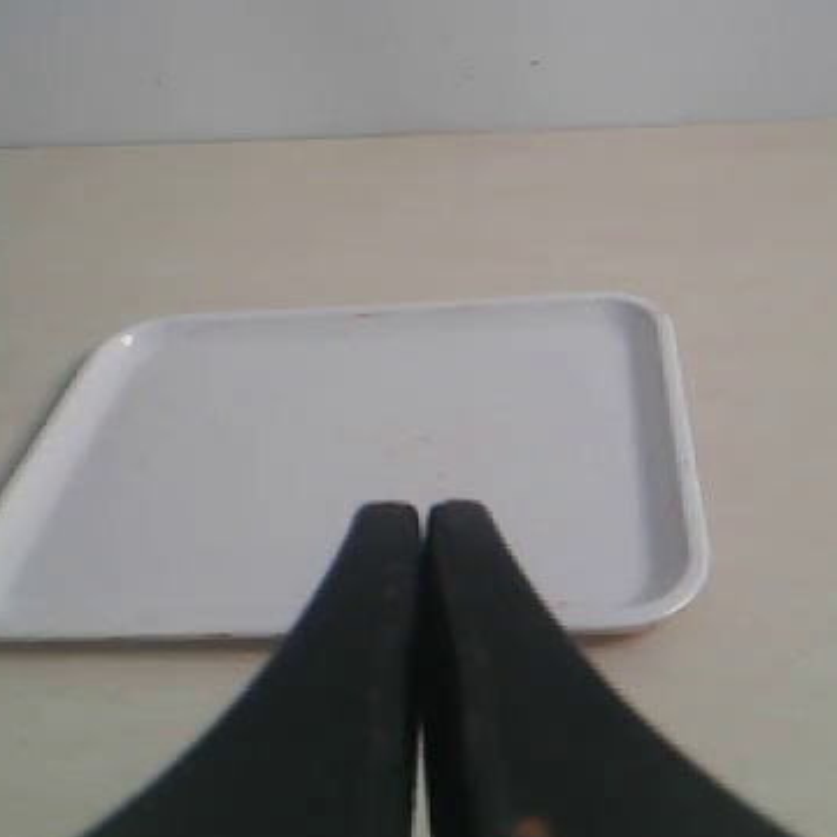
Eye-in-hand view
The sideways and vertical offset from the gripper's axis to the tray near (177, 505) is 88 millimeters to the left and 164 millimeters down.
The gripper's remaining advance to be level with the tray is 278 millimeters.
